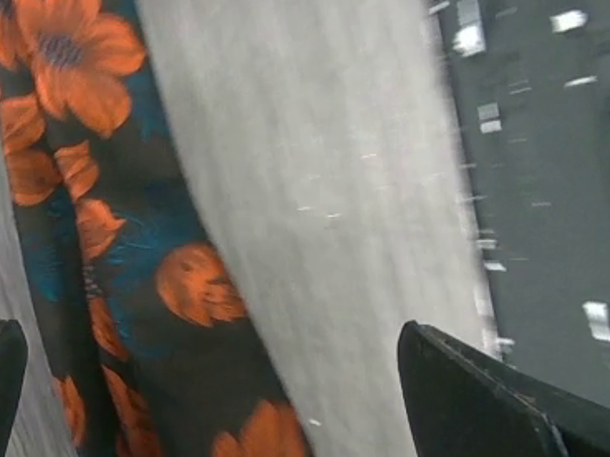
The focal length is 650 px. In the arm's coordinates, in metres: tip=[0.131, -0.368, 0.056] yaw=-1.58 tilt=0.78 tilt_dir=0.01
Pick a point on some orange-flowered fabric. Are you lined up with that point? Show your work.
Orange-flowered fabric: at (136, 240)
Spot straight below the gripper: (213, 320)
Error right in the image ≈ -0.021 m
Error up in the image ≈ 0.021 m
Image right, in the arm's axes = (cos(yaw), sin(yaw)) = (cos(-1.58), sin(-1.58)) = (-0.009, -1.000)
Image up, in the arm's axes = (-sin(yaw), cos(yaw)) = (1.000, -0.009)
Move = error right × image right + error up × image up = -0.021 × (-0.009, -1.000) + 0.021 × (1.000, -0.009) = (0.021, 0.021) m
Target = tip + move = (0.131, -0.368) + (0.021, 0.021) = (0.152, -0.347) m
Distance to move = √(0.021² + 0.021²) = 0.030 m
Lined up (within 0.02 m)? 0.030 ≥ 0.02, so no
